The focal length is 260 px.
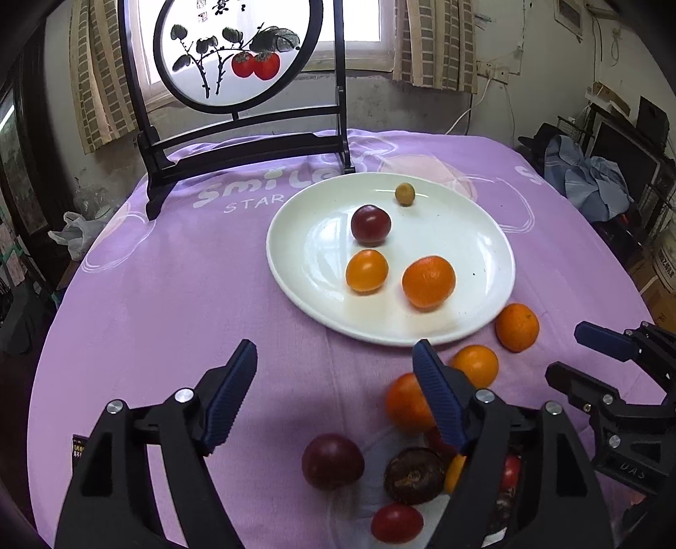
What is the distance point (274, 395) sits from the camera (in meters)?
0.18

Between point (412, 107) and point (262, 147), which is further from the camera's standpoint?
point (412, 107)

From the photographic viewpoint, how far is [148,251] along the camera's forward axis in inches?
11.36

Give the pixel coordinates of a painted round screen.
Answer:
[235, 51]

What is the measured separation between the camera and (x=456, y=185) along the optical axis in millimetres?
351

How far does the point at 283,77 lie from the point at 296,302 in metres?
0.31

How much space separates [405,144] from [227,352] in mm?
471

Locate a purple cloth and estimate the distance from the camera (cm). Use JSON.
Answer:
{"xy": [178, 270], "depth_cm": 26.5}

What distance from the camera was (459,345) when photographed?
0.20 meters

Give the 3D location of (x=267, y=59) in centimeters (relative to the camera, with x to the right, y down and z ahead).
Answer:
(-9.3, -30.3, 25.6)

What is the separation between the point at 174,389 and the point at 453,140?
0.64m

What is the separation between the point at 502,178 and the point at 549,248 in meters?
0.18

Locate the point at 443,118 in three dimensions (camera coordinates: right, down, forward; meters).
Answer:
(0.475, -0.692, 0.896)

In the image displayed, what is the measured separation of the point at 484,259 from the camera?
9.83 inches

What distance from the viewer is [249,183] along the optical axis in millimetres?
383

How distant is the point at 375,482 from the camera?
13.4cm

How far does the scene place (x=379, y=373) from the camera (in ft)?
0.62

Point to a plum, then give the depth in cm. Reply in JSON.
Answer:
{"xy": [333, 461], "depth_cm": 12.2}

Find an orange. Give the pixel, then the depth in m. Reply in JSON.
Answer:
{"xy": [404, 403], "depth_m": 0.146}

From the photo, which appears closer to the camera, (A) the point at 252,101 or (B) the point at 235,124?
(A) the point at 252,101

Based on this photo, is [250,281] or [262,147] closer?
[250,281]
